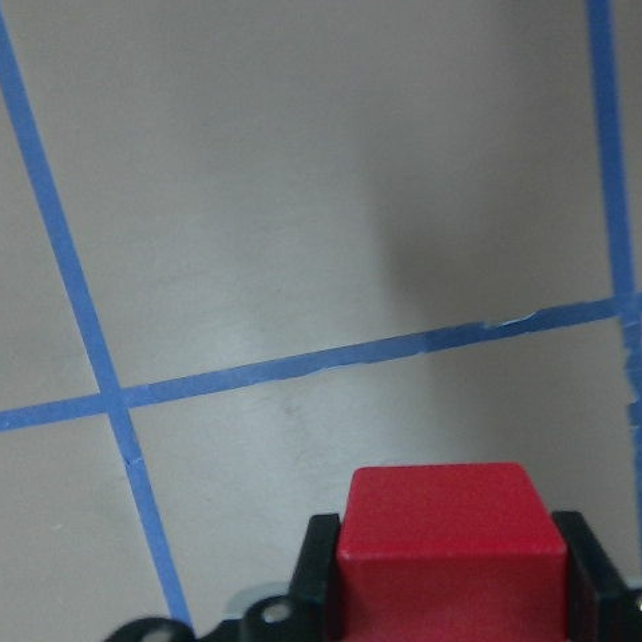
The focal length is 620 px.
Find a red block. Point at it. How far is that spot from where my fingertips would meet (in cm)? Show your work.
Where the fingertips would meet: pixel (443, 545), depth ≈ 16.0 cm
Red block: pixel (452, 551), depth ≈ 13.0 cm
Ahead = object depth − fingertip depth = 13.0 − 16.0 = -3.0 cm
Right of the fingertips ≈ 0.0 cm
Down from the fingertips ≈ -1.0 cm
Total distance = √(ahead² + right² + down²) = √((-3.0)² + 0.0² + (-1.0)²) = 3.2 cm
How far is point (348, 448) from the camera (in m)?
0.29
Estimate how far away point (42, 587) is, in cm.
31.6
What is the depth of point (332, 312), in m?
0.28
